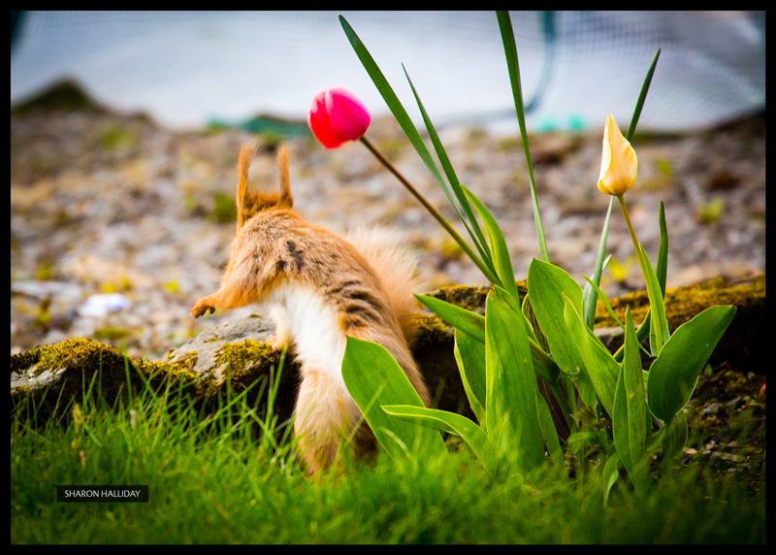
In the depth comparison of the red squirrel located at <319, 303> and the gray rock located at <218, 341>, the closer one is the red squirrel.
The distance between the lens and the long green leaf blade located at <405, 124> is 50.9 cm.
